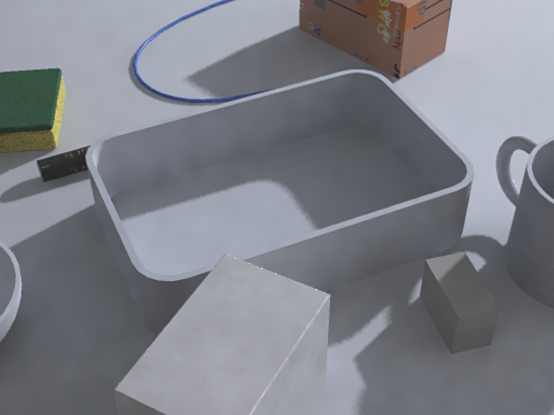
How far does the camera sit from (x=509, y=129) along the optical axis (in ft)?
2.334

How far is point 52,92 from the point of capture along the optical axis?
28.06 inches

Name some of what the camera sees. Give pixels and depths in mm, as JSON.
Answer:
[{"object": "box", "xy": [225, 386], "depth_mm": 421}, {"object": "block", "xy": [458, 302], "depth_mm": 522}, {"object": "sponge", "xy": [25, 111], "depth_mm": 692}]

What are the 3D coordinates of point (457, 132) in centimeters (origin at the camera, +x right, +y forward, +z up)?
(15.0, 70.9, 6.2)

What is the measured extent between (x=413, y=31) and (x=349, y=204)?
0.196 m

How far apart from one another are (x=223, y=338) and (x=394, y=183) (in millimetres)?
259

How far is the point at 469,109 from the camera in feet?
2.406

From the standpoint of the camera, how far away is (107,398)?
512 mm

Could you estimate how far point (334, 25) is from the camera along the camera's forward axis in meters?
0.796

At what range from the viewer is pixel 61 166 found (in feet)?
2.157

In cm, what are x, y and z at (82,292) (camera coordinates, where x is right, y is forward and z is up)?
(-13.5, 57.7, -5.9)

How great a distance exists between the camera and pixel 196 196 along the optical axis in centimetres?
64.6

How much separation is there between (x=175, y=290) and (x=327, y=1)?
38.1 centimetres

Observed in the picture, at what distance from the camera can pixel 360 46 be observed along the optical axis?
78.4 cm
